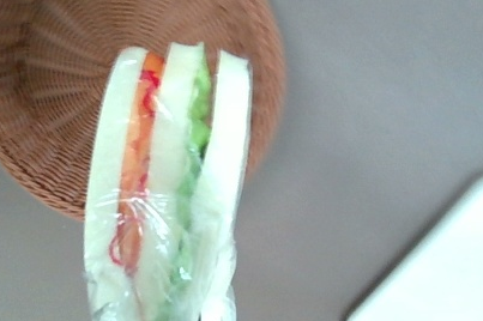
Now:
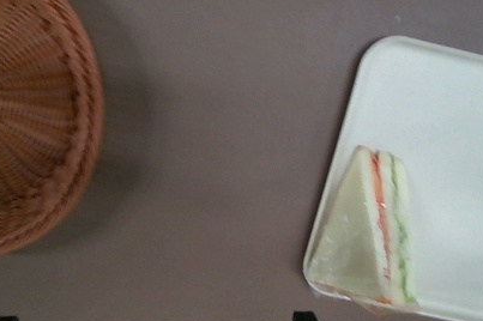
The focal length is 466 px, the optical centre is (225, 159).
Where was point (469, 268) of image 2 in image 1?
out of view
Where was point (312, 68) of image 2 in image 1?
[434, 173]
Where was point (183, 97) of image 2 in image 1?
[319, 152]
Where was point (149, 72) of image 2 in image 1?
[301, 120]
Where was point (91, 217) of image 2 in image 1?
hidden
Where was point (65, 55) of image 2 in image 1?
hidden
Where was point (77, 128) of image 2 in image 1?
hidden
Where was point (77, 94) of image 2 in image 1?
hidden
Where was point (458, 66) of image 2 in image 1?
out of view
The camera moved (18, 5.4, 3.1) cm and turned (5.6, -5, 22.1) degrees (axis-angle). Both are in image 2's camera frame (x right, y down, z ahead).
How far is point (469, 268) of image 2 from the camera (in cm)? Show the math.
Match in image 1: out of view, so can't triangulate
Estimated depth ≈ 48.2 cm
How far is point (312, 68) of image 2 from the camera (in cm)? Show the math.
Match in image 1: (434, 173)
Lens distortion: small
Without the rotation = (434, 173) rotated by (-5.6, 5, -22.1) degrees = (482, 128)
Disparity in x = 482 - 312 = 170 px
Pixels from centre = 482 - 225 = 257 px
Depth = (focal length · move right - pixels from centre · move ahead) / disparity = (466 · 18 - 257 · 3.1) / 170 = (8388 - 796.7) / 170 = 7591.3 / 170 = 44.7 cm
